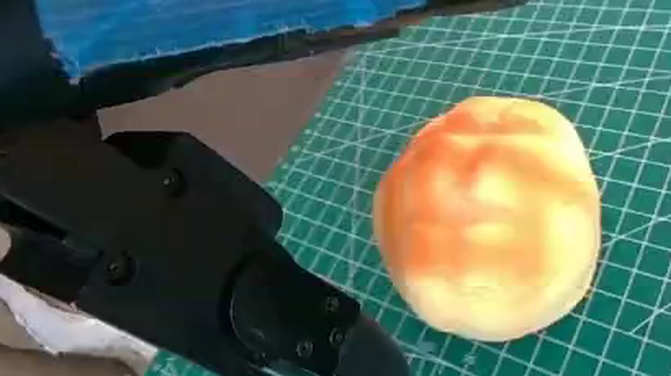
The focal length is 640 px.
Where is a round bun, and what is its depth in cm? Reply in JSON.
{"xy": [486, 218], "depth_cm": 18.0}
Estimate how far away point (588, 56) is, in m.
0.257
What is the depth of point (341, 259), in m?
0.250
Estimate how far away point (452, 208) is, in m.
0.184
